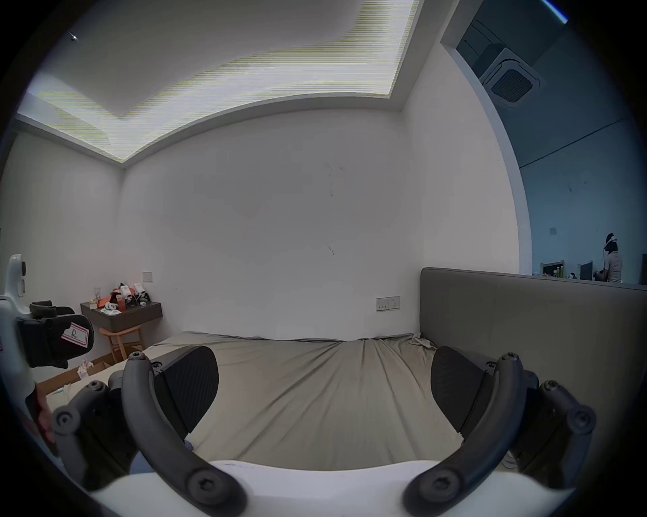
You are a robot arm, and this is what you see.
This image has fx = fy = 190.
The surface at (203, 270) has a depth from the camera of 138 cm.
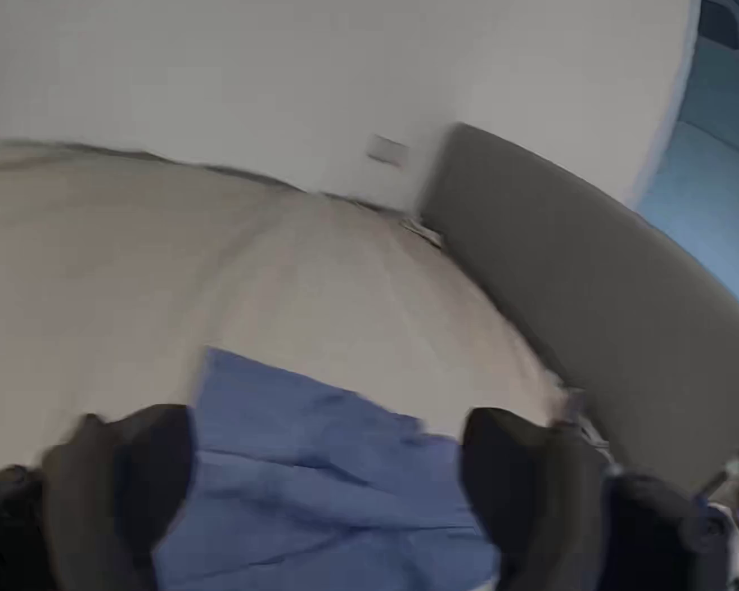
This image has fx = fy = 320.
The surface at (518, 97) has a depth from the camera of 111 cm.
